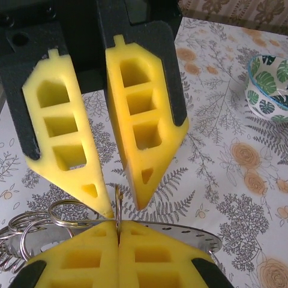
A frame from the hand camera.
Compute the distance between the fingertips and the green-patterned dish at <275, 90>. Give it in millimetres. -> 407
